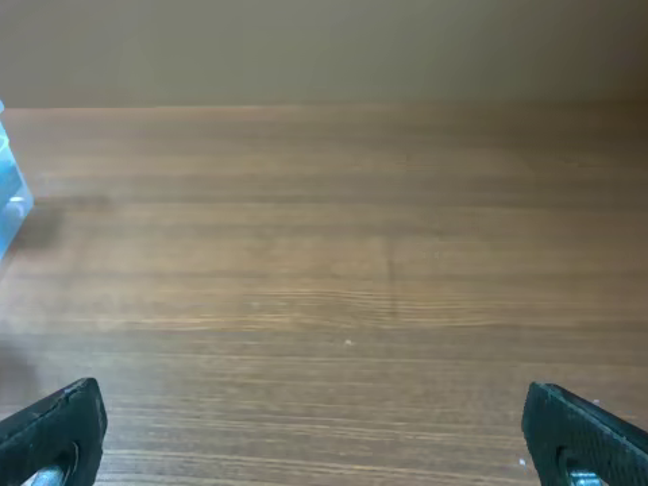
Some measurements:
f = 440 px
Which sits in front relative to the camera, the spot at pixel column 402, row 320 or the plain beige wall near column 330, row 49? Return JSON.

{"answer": "spot at pixel column 402, row 320"}

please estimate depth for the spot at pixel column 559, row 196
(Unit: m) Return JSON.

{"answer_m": 0.425}

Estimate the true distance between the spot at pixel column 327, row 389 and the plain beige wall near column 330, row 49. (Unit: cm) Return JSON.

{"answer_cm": 44.1}

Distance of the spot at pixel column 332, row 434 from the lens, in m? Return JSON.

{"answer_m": 0.247}

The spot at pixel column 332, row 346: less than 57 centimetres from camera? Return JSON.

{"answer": true}

